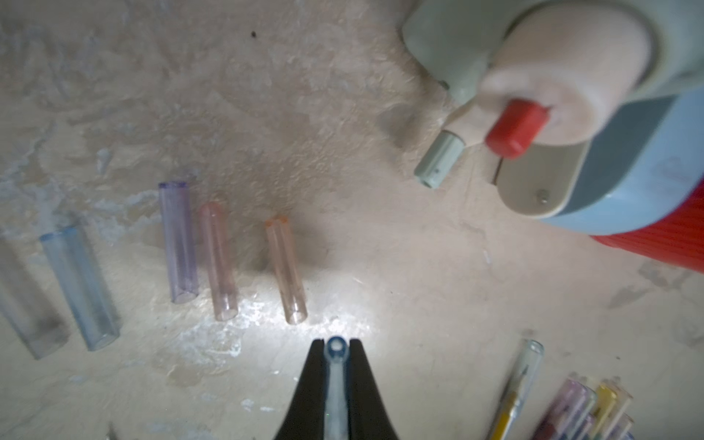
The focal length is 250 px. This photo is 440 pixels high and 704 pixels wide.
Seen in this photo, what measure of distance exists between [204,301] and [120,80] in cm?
8.5

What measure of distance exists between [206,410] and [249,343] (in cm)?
3.8

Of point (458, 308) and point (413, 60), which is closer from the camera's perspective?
point (413, 60)

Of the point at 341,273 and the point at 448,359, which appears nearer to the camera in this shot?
the point at 341,273

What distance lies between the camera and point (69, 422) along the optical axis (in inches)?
4.24

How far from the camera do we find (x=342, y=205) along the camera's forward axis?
0.11m

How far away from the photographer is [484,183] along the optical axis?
0.12 meters

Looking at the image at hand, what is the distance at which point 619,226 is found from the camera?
9.3 cm

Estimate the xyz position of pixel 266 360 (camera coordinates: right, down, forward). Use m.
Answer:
(-0.036, 0.066, 0.119)

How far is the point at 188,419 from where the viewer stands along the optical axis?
11.8cm

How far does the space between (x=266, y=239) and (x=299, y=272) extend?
0.02 m

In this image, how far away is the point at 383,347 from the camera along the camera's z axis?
130 mm

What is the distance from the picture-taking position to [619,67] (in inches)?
1.70

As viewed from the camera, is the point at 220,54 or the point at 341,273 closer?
the point at 220,54

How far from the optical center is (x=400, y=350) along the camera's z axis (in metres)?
0.13

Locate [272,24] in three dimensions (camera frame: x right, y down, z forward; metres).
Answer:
(-0.025, -0.066, 0.092)

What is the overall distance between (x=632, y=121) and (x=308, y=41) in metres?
0.11
